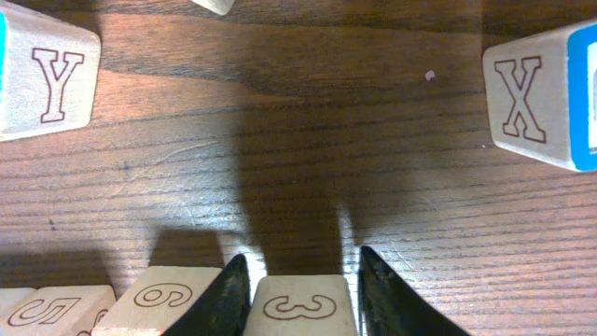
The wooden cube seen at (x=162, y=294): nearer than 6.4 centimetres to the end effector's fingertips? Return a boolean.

True

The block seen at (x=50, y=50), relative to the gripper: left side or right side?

Left.

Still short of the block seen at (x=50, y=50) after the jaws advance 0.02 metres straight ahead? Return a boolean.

False

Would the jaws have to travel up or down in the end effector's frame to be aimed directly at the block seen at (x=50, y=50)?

Up.

